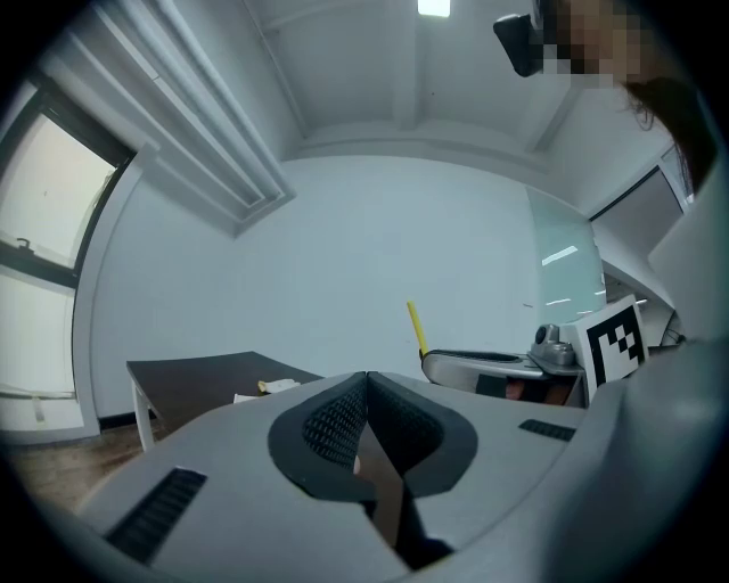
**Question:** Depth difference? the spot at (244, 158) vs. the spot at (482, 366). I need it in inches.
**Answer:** The gap is 32.9 inches.

